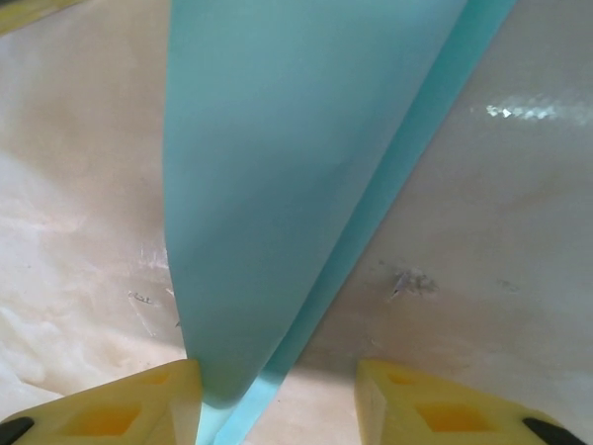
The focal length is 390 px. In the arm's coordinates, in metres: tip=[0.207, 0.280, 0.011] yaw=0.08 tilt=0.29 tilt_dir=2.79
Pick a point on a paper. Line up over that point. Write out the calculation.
Paper: at (303, 115)
Going straight down, the gripper lands at: (283, 368)
Error right in the image ≈ 0.004 m
Error up in the image ≈ 0.060 m
Image right, in the arm's axes = (cos(yaw), sin(yaw)) = (cos(0.08), sin(0.08)) = (0.997, 0.080)
Image up, in the arm's axes = (-sin(yaw), cos(yaw)) = (-0.080, 0.997)
Move = error right × image right + error up × image up = 0.004 × (0.997, 0.080) + 0.060 × (-0.080, 0.997) = (-0.001, 0.060) m
Goal = tip + move = (0.207, 0.280) + (-0.001, 0.060) = (0.206, 0.340) m
Length of the move = √((-0.001)² + 0.060²) = 0.060 m
Lined up before moving (within 0.02 m)? 0.060 ≥ 0.02, so no
